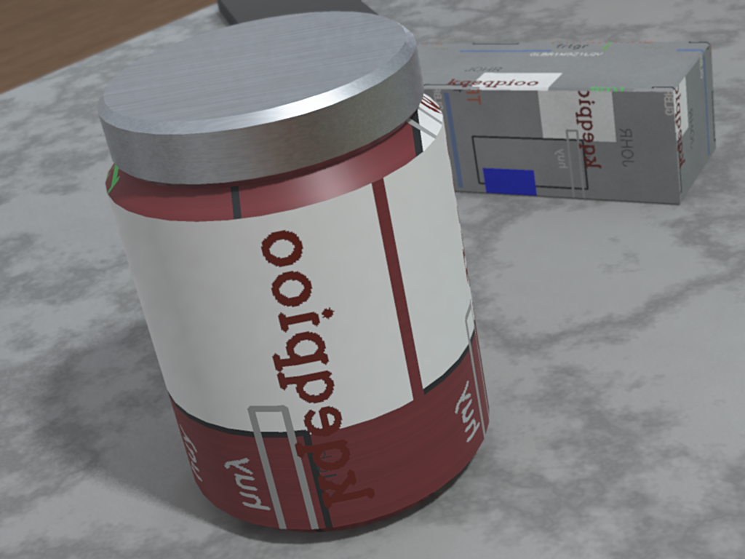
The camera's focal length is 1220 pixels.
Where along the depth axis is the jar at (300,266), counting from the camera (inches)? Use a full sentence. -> The camera sees the jar at (300,266) at a depth of 9.9 inches.
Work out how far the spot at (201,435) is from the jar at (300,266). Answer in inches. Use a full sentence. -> Measured point to point, the spot at (201,435) and the jar at (300,266) are 2.3 inches apart.
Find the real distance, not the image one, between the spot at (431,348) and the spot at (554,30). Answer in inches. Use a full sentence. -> The segment joining the spot at (431,348) and the spot at (554,30) has a length of 14.1 inches.
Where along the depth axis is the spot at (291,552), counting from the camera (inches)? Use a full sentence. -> From where the picture was taken, the spot at (291,552) is about 11.3 inches away.
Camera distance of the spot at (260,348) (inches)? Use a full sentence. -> The range from the camera to the spot at (260,348) is 10.3 inches.
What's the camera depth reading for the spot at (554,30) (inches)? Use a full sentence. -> Relative to the camera, the spot at (554,30) sits at a depth of 23.5 inches.
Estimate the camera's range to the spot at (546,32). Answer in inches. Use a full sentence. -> In this image, the depth of the spot at (546,32) is roughly 23.5 inches.
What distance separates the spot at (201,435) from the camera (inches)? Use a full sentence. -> The range from the camera to the spot at (201,435) is 11.2 inches.
